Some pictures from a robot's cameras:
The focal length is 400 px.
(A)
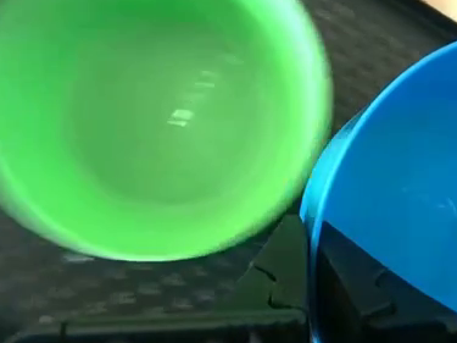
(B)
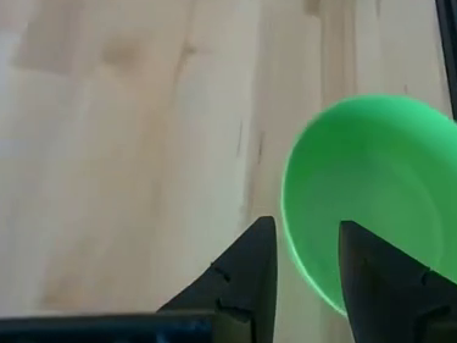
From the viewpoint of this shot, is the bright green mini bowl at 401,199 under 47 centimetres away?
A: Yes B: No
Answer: A
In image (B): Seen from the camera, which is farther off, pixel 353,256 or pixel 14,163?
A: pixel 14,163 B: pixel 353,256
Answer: A
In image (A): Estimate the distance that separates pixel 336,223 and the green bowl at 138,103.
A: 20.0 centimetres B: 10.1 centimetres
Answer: B
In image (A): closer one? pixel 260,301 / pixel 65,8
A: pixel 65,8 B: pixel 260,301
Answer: B
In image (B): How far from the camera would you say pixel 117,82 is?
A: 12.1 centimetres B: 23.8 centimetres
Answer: B
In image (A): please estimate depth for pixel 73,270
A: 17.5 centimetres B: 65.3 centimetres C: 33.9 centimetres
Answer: A
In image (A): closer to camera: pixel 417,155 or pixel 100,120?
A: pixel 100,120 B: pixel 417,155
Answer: B
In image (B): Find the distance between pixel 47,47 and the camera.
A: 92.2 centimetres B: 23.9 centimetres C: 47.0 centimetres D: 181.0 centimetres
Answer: B
